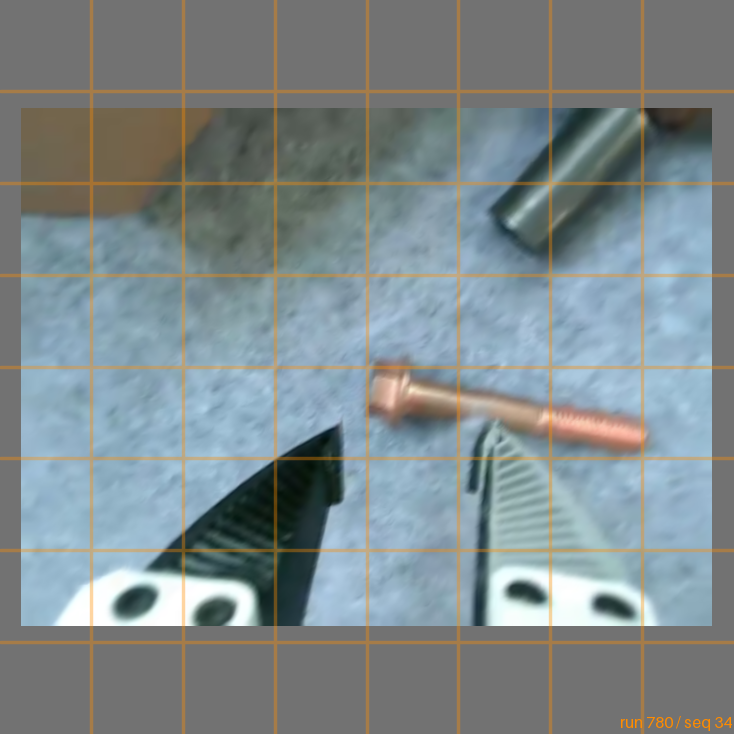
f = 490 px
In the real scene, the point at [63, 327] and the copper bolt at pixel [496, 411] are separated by 13 centimetres, point to point.
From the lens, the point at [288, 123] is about 12 centimetres away.
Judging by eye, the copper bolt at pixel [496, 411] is 13 centimetres from the camera.
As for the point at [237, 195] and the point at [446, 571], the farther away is the point at [446, 571].
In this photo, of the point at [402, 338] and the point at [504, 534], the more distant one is the point at [402, 338].
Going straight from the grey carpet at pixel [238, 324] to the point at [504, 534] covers 9 centimetres.
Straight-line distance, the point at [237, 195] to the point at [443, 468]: 9 centimetres.
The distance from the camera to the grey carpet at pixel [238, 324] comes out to 14 centimetres.
